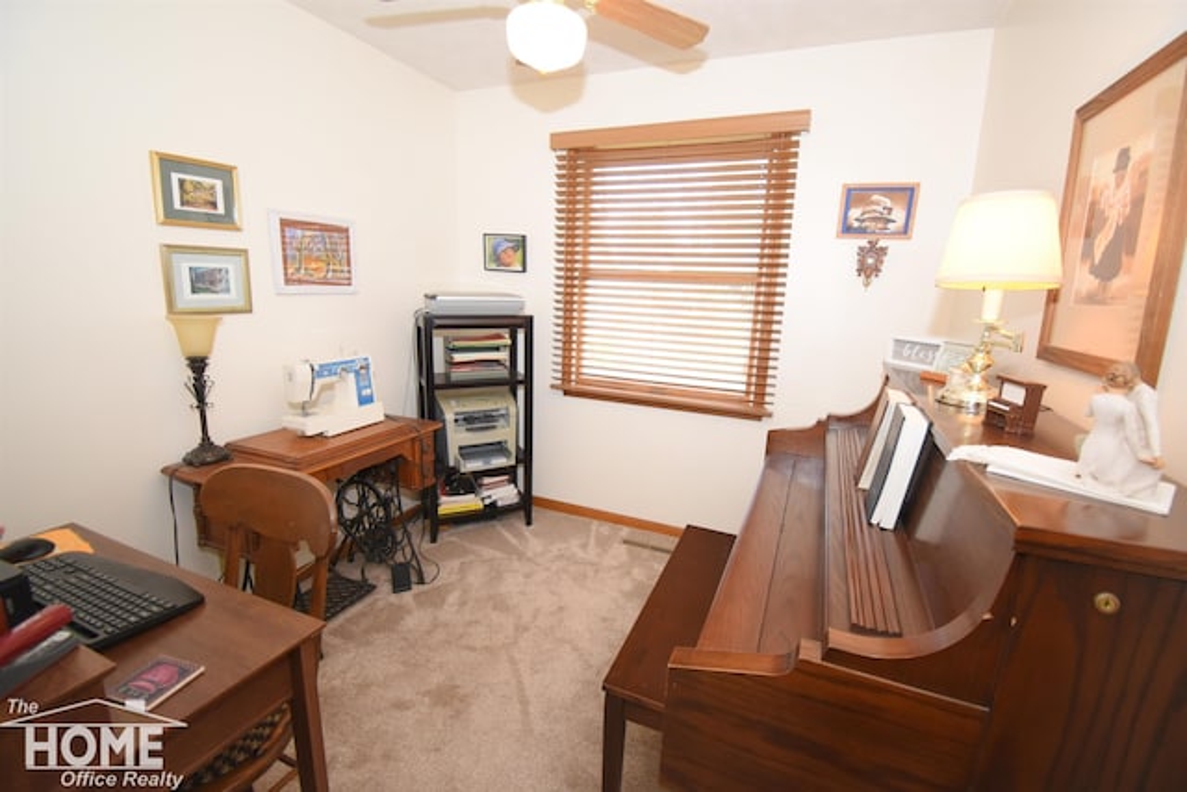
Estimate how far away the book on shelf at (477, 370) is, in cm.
278.7
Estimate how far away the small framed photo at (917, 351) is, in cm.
197.4
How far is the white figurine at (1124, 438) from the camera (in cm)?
70.9
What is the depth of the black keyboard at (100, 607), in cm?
93.3
